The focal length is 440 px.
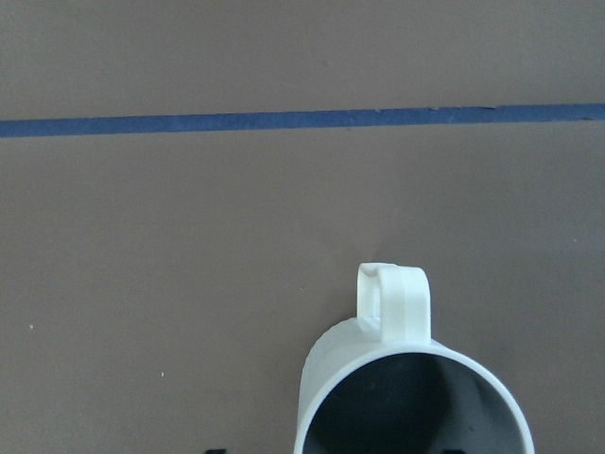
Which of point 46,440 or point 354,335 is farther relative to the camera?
point 46,440

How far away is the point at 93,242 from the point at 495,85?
248 millimetres

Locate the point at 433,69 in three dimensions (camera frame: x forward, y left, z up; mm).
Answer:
(254, -75, 93)

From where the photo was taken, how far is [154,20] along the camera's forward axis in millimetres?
256

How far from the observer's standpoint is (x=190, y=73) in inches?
10.01

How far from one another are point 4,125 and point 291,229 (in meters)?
0.177

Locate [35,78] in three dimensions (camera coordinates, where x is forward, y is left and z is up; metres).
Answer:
(0.254, 0.155, 0.087)

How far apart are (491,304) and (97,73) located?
261 mm

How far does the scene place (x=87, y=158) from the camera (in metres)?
0.252

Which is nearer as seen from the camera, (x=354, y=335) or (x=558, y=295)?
(x=354, y=335)

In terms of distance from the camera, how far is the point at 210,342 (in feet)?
0.810

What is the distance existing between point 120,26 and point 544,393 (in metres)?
0.321

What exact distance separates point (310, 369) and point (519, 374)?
11.9cm

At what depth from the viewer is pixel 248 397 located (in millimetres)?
245

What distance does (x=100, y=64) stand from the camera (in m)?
0.254

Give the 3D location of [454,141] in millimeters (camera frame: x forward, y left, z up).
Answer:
(252, -87, 51)

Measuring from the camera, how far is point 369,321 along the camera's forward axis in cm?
23.2

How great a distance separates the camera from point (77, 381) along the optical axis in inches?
9.67

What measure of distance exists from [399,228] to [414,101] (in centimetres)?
7.4

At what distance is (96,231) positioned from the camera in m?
0.250

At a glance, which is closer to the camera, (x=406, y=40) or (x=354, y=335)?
(x=354, y=335)
